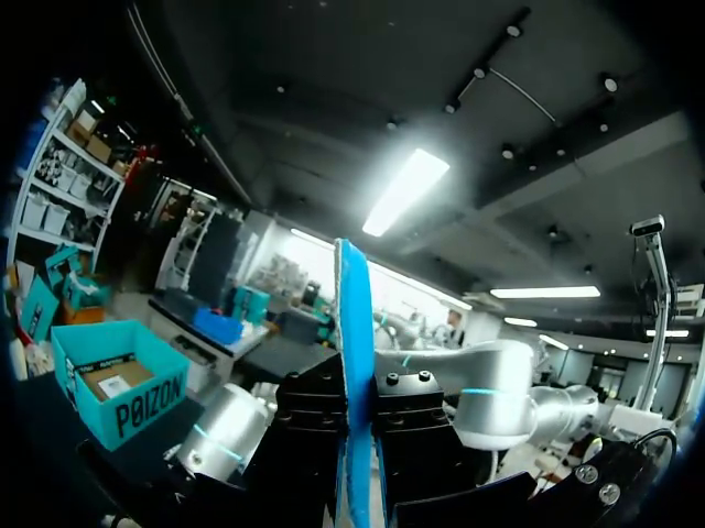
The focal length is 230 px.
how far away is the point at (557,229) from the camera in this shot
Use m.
2.31 meters
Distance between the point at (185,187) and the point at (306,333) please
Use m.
4.14 meters
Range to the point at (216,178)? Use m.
4.19 meters
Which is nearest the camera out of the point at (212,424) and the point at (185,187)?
the point at (212,424)
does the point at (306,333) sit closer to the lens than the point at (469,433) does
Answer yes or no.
no
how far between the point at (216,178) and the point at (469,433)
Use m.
5.65 meters
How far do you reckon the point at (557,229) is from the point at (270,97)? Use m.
4.29 meters
